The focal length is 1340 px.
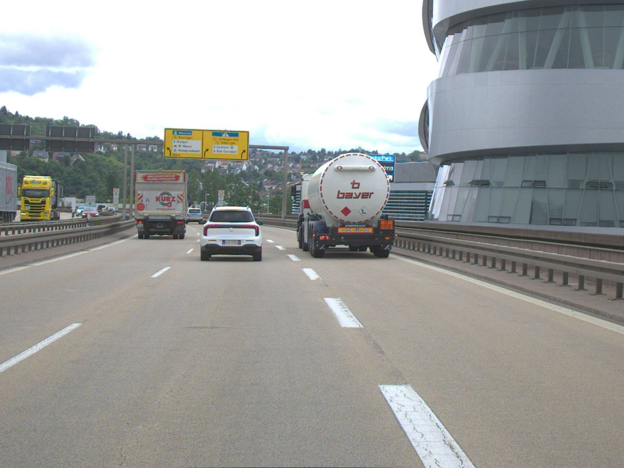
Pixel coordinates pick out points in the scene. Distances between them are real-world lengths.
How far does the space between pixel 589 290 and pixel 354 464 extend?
17.4 metres

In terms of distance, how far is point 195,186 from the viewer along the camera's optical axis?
67.4 metres

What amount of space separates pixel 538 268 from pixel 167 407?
68.6 ft

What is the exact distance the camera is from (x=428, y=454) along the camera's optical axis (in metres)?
8.55

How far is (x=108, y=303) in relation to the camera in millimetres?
21383

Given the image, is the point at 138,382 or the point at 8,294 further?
the point at 8,294

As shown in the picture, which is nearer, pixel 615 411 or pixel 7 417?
pixel 7 417

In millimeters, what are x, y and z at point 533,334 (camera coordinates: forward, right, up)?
(16873, 2788, -1260)

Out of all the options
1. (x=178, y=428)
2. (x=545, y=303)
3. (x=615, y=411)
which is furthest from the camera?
(x=545, y=303)

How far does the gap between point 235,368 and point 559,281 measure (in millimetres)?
15720

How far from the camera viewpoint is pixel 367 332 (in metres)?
17.1

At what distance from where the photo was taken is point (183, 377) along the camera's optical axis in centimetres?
1222

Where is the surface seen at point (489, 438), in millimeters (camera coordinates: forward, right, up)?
(9146, 1209, -1389)

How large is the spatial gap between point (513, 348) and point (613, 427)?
17.9ft

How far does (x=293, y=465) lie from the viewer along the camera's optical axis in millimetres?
8087

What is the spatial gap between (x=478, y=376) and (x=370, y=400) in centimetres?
207

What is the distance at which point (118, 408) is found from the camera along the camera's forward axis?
1024 centimetres

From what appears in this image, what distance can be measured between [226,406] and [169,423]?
1018 mm

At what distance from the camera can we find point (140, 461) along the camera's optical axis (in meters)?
8.16

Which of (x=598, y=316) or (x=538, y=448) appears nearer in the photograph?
(x=538, y=448)

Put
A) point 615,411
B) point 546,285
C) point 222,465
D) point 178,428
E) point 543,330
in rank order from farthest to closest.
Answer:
point 546,285 → point 543,330 → point 615,411 → point 178,428 → point 222,465

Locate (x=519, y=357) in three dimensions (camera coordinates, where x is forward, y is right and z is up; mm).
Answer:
(14276, 2211, -1308)

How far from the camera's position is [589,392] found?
11.6 meters
